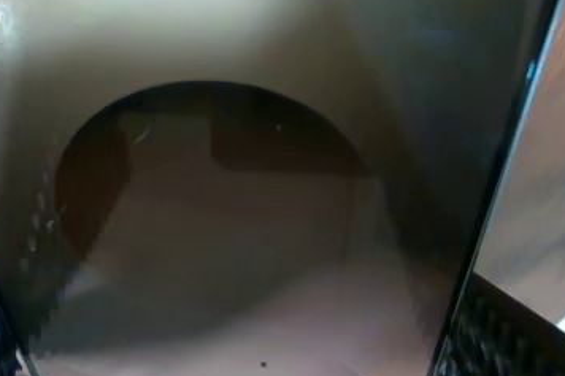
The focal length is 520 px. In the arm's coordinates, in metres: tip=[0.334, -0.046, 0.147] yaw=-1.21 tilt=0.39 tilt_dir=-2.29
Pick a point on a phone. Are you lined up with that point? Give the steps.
Phone: at (211, 23)
Going straight down, the gripper lands at: (231, 295)
Error right in the picture ≈ 0.000 m
Error up in the picture ≈ 0.053 m
Picture right, in the arm's axes = (cos(yaw), sin(yaw)) = (cos(-1.21), sin(-1.21)) = (0.353, -0.936)
Picture up, in the arm's axes = (-sin(yaw), cos(yaw)) = (0.936, 0.353)
Move = error right × picture right + error up × picture up = 0.000 × (0.353, -0.936) + 0.053 × (0.936, 0.353) = (0.050, 0.019) m
Goal = tip + move = (0.334, -0.046) + (0.050, 0.019) = (0.384, -0.027) m
Length of the move = √(0.050² + 0.019²) = 0.053 m
Lined up (within 0.02 m)? 0.053 ≥ 0.02, so no
